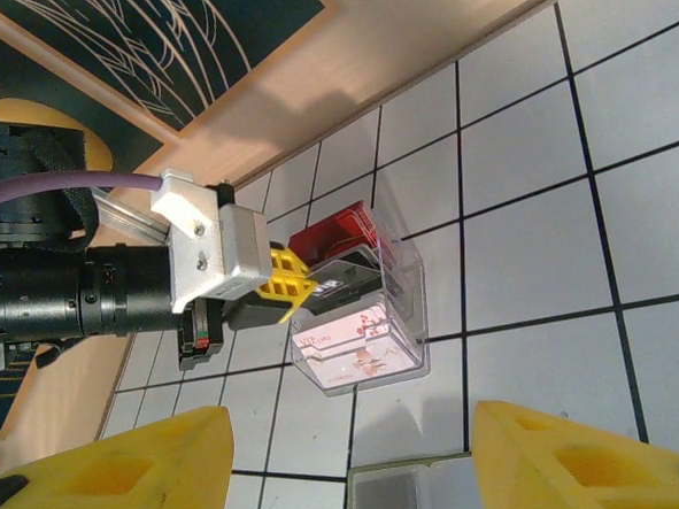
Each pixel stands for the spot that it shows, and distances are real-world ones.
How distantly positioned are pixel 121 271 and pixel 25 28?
1.561 feet

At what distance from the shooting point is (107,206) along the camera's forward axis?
0.838 metres

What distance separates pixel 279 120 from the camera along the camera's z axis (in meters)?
0.625

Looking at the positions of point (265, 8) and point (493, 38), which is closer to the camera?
point (493, 38)

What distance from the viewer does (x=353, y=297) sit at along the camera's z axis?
350mm

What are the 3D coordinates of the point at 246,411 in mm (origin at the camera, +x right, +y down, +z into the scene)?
(-95, 160, 458)

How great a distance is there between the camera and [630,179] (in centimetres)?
29.0

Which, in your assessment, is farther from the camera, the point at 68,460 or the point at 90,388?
the point at 90,388

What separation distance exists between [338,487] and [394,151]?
0.321m

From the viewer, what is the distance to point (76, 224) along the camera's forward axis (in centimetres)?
25.6

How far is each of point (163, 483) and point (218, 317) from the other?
0.218 m

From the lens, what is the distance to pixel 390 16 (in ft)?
1.572

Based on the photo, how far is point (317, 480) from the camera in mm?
358

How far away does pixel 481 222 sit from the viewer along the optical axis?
1.175ft

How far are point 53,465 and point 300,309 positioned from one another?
0.394m

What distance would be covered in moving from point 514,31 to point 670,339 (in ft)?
1.046

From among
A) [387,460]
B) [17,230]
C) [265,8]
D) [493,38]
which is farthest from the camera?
[265,8]

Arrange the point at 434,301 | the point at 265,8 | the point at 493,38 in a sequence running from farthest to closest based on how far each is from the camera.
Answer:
the point at 265,8, the point at 493,38, the point at 434,301

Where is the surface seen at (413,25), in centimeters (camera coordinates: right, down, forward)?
(7.8, -24.3, 48.4)

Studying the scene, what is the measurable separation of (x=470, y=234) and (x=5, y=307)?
30.9 centimetres

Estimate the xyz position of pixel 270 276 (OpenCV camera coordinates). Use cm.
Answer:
(-3.6, 1.2, 23.9)

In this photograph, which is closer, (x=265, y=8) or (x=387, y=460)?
(x=387, y=460)

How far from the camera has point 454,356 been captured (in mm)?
323
